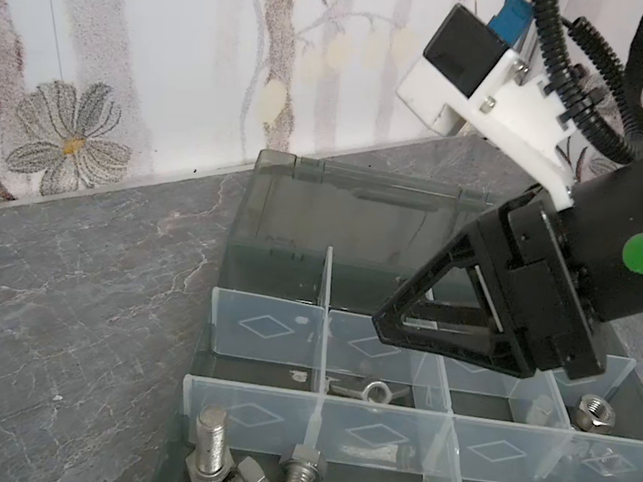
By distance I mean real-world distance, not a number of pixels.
1. Distance between point (48, 56) and point (622, 125) please
Reply in plain English.
Looks like 41.9 cm.
2. What's the difference between how far point (418, 0) is and how far point (3, 167) is from the camera? Reply in plain English.
15.7 cm farther.
3. ok so point (420, 457) and point (292, 39), which one is further away from the camera in this shot
Reply in plain English.
My answer is point (292, 39).
4. What distance separates point (48, 56) from the camera? Reply in plain English.
42.6 cm, roughly.
5. How far is it from point (3, 167) over to point (418, 0)? Reply in plain English.
Approximately 46.5 cm.
6. Is point (619, 173) more than 50 cm from where the picture was taken?
No.
7. camera to point (622, 125) distance pls
Reply in plain English.
Maybe 21.1 cm.
